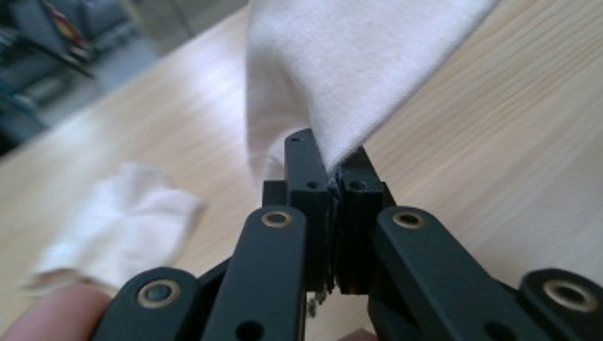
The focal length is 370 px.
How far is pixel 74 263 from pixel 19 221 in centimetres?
15.4

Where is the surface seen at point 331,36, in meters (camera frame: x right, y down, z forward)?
(0.008, -0.035, 0.096)

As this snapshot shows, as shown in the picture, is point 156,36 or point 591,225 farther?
point 156,36

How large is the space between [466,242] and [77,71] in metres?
3.520

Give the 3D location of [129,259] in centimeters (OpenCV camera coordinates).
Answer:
(-10.8, 5.6, 22.9)

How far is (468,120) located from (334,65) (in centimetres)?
14.6

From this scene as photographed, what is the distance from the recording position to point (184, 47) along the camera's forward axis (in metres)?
0.491

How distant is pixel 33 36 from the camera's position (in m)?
2.581

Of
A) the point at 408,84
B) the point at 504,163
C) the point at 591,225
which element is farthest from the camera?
the point at 504,163

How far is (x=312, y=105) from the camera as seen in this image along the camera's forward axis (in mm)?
102

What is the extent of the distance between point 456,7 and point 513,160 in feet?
0.429

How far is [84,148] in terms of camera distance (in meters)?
0.383

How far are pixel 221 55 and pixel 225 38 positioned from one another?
4.9 centimetres

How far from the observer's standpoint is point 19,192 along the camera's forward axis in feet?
1.199

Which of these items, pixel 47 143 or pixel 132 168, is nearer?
pixel 132 168

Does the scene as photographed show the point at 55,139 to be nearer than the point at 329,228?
No

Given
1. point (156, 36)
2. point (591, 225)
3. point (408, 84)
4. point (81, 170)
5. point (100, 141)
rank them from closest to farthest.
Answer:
point (408, 84)
point (591, 225)
point (81, 170)
point (100, 141)
point (156, 36)

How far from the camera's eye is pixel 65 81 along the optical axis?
293.0 cm

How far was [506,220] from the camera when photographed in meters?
0.166

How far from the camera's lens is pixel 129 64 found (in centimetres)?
294.2

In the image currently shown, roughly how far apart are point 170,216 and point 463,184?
0.177 m

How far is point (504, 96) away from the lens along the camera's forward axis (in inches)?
8.52

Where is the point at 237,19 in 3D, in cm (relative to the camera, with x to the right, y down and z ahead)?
(-8.7, -20.4, 49.0)
